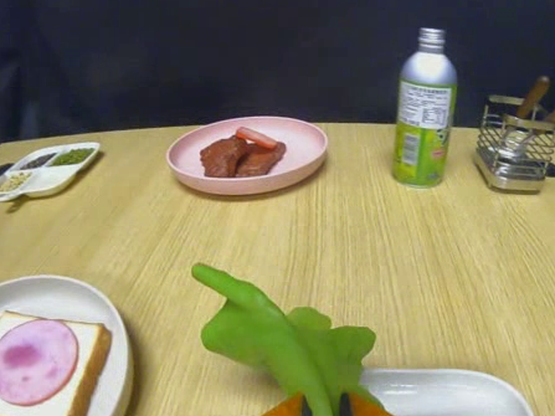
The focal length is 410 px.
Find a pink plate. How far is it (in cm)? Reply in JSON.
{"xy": [303, 139], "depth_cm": 55.3}
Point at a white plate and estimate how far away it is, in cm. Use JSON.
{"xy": [469, 412], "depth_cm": 20.8}
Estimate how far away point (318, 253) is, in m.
0.363
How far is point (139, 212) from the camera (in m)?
0.422
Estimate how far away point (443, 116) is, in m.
0.404
